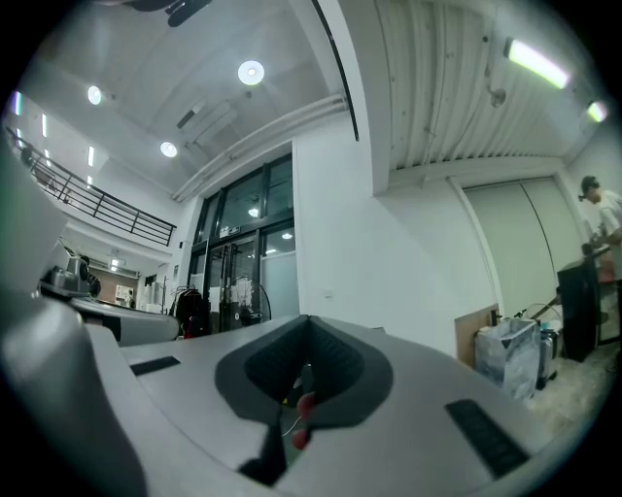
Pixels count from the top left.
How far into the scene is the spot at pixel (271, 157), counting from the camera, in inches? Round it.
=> 131
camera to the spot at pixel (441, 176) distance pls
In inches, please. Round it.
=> 56
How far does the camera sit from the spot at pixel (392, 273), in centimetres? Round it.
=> 144
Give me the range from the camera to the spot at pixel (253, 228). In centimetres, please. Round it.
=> 280
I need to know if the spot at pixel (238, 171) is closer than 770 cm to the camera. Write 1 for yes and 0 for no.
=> 1
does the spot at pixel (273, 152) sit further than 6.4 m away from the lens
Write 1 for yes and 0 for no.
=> 0
